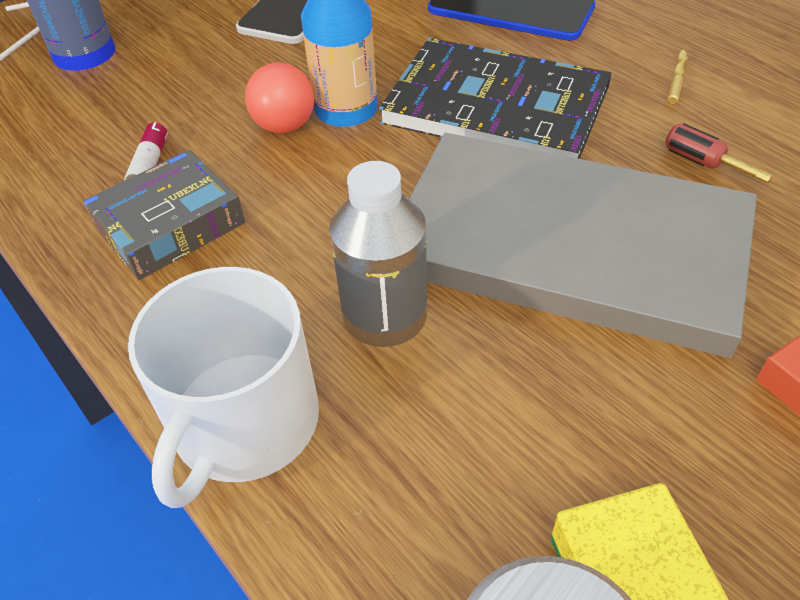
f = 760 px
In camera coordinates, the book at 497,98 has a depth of 0.647 m.
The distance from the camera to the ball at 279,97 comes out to 0.609 m.
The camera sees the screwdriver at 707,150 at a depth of 0.589 m.
